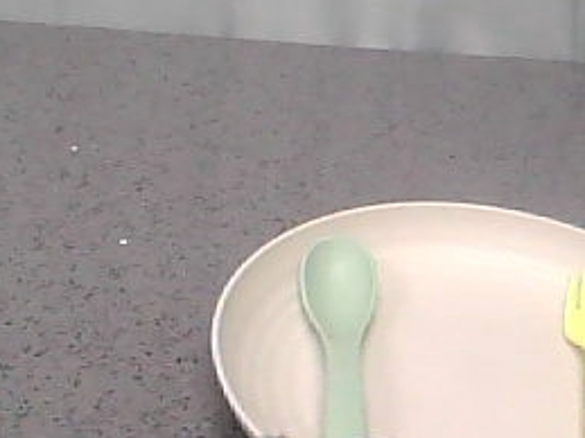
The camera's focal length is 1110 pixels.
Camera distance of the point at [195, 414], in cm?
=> 45.1
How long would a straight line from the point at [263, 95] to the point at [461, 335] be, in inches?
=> 10.5
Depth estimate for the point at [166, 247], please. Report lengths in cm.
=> 55.6
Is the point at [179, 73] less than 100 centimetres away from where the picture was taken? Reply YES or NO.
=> YES
